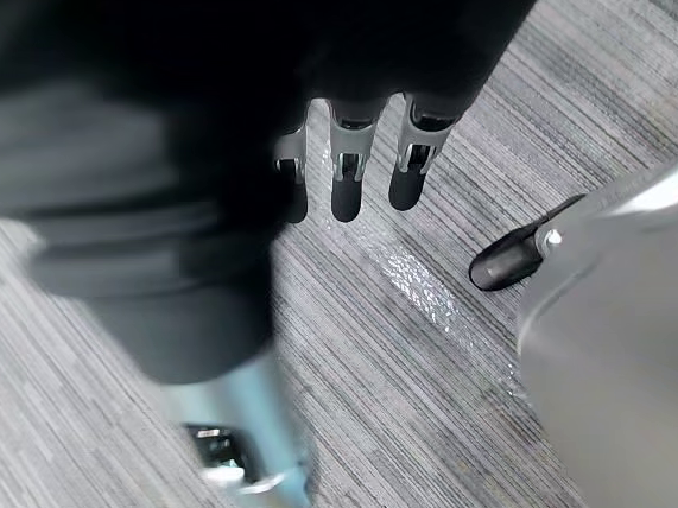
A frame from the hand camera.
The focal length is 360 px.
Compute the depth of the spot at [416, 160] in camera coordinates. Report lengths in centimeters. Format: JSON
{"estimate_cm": 13.8}
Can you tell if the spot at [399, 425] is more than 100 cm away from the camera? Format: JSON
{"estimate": false}
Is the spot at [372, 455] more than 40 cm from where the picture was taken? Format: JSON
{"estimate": true}
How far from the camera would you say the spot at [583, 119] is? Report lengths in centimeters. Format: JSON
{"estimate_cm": 55.0}
